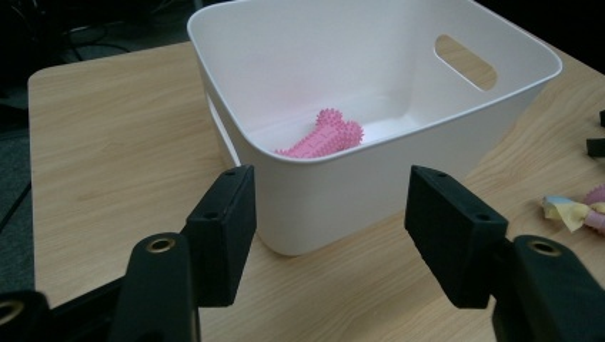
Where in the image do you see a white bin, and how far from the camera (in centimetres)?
<357, 177>, 19.3 centimetres
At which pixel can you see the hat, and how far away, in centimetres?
I'd need a view that shows the hat, and this one doesn't.
